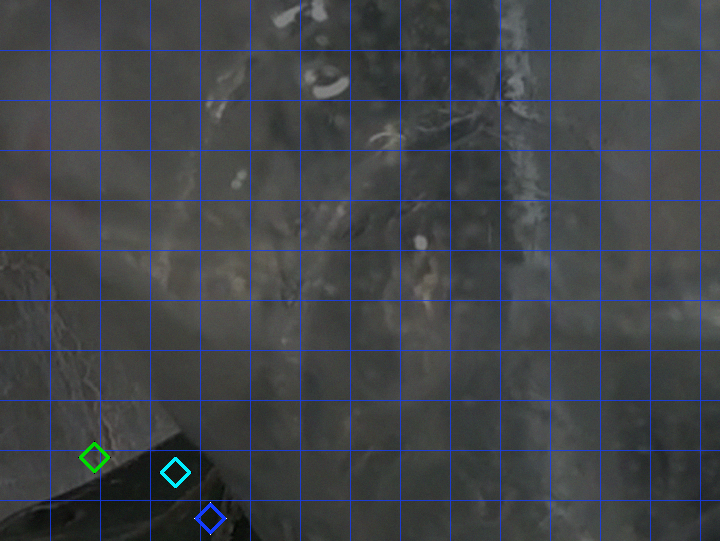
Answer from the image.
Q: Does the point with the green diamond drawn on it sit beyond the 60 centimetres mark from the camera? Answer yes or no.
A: no
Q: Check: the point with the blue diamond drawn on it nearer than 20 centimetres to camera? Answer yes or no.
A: yes
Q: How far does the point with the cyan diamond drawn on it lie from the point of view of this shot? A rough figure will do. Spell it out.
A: nine centimetres
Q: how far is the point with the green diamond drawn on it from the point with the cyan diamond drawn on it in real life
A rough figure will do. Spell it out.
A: twenty-six centimetres
